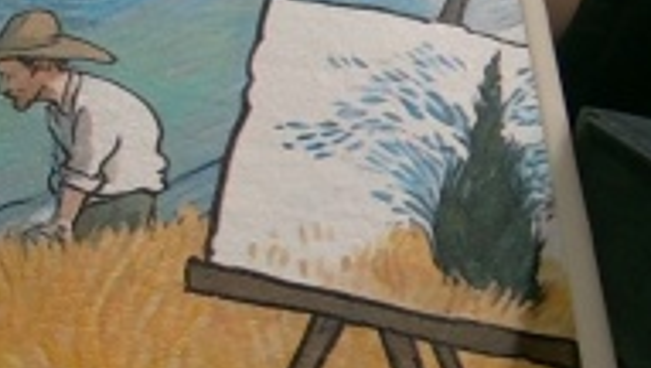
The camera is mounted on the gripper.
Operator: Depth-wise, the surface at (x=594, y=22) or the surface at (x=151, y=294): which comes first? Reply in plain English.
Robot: The surface at (x=151, y=294) is the nearer one.
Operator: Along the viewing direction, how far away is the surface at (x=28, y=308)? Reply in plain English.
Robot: Roughly 7.5 centimetres from the viewpoint.
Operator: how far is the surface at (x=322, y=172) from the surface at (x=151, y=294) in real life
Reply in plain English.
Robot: Around 2.4 centimetres, point to point.
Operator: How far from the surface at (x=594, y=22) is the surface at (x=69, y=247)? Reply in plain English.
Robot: Approximately 27.9 centimetres.
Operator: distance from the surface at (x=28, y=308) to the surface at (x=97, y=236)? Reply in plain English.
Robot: ~1.1 centimetres
